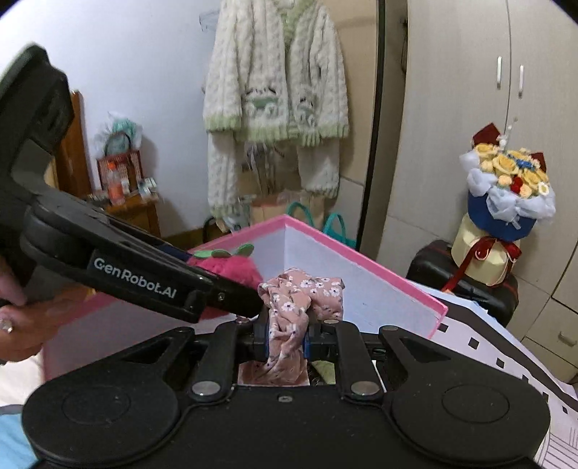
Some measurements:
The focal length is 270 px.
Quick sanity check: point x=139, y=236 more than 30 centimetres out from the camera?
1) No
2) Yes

1

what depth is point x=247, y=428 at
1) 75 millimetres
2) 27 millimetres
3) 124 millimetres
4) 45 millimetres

4

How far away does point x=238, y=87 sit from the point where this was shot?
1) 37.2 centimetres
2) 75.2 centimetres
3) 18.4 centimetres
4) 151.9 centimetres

2

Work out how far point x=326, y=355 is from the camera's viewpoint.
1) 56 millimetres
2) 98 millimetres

2

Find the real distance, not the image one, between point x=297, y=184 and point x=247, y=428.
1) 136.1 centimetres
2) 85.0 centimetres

1

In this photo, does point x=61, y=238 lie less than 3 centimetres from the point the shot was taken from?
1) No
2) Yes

1

